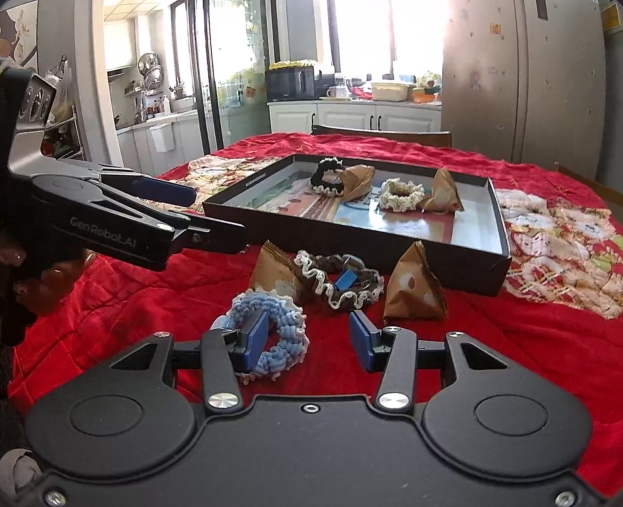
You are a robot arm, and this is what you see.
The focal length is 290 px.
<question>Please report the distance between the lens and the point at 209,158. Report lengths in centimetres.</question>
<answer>Roughly 63.9 centimetres</answer>
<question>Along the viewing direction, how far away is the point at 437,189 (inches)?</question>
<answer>Roughly 12.6 inches</answer>
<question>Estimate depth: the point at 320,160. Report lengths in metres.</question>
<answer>Roughly 0.461 metres</answer>
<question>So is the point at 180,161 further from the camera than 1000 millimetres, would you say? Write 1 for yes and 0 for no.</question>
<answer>1</answer>
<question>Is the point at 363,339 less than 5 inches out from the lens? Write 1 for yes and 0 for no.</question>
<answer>1</answer>
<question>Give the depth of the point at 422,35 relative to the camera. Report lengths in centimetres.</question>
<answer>Roughly 164.0 centimetres</answer>
